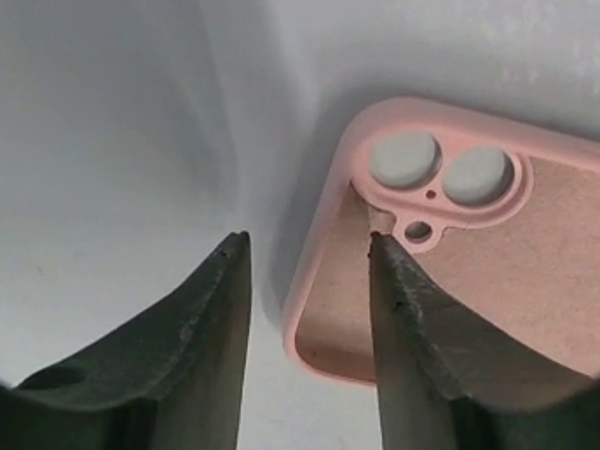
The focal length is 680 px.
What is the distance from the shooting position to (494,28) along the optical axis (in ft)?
0.445

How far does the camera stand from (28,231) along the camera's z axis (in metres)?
0.161

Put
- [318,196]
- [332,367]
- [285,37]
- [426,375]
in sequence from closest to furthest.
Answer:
[426,375] < [285,37] < [318,196] < [332,367]

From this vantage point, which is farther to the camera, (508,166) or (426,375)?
(508,166)

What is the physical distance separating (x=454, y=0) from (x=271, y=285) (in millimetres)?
80

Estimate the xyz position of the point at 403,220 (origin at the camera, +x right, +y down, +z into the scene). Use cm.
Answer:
(2.4, -0.1, 15.9)

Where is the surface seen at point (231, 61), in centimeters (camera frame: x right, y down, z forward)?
(-1.4, -3.4, 13.9)

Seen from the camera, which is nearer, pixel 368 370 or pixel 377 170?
pixel 377 170

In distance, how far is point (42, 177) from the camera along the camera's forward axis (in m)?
0.153

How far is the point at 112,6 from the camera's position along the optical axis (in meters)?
0.132

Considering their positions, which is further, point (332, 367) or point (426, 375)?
point (332, 367)

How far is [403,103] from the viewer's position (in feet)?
0.472

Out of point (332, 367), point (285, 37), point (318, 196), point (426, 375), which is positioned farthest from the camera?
point (332, 367)

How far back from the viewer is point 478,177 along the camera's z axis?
15.4cm

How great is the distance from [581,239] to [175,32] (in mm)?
105

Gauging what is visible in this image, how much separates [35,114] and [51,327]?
0.059 meters

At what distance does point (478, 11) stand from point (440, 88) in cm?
1.8

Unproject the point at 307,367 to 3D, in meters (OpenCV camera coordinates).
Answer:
(0.002, 0.036, 0.178)

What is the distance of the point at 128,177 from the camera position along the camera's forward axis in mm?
153

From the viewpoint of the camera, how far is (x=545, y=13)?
5.28 inches

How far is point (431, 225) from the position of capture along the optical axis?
15.9cm

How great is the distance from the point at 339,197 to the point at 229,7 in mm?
49

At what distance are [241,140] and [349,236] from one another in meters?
0.035
